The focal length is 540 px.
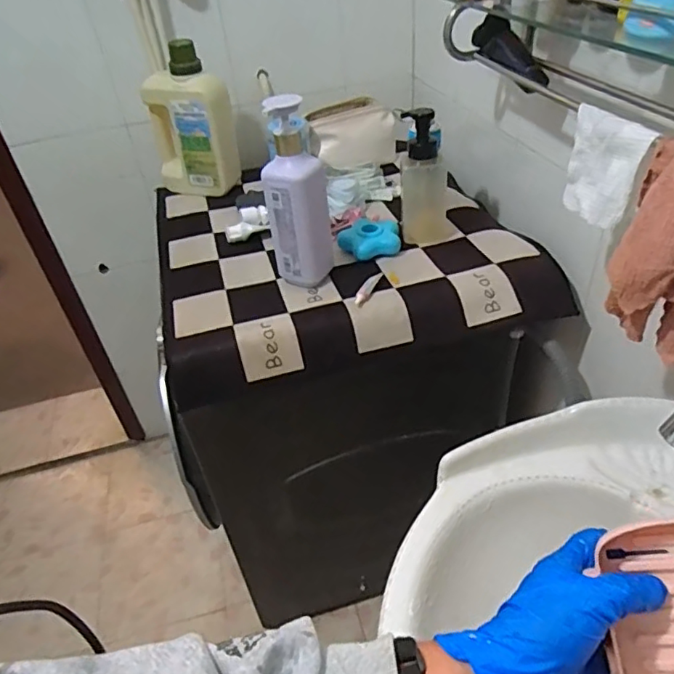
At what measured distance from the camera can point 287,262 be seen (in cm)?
79.8

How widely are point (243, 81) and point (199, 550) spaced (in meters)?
1.123

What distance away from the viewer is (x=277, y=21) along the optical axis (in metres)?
1.109

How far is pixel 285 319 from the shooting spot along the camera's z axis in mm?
764

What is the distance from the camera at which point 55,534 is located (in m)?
1.537

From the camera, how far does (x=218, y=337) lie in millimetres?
748

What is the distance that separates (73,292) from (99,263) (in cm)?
11.2

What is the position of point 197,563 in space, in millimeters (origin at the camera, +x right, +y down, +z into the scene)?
(-353, 575, 1385)

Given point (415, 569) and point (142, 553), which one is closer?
point (415, 569)

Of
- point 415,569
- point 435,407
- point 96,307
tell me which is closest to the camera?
point 415,569

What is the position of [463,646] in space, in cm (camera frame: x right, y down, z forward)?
(6.7, 16.5, 29.2)

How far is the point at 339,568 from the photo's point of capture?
106.3 cm

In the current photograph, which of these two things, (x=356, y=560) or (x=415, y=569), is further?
(x=356, y=560)

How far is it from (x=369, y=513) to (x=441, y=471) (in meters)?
0.425

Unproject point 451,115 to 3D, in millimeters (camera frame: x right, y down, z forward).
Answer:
(233, -451, 1112)

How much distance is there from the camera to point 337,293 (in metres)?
0.802

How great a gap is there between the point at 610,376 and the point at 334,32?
87.9cm

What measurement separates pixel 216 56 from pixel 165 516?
3.699 ft

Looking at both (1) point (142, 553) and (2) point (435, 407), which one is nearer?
(2) point (435, 407)

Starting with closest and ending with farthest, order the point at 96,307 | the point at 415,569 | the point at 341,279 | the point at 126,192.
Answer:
the point at 415,569, the point at 341,279, the point at 126,192, the point at 96,307

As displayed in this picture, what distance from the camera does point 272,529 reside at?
1035mm

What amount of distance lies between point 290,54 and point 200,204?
0.393 meters

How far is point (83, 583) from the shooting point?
134.4 cm
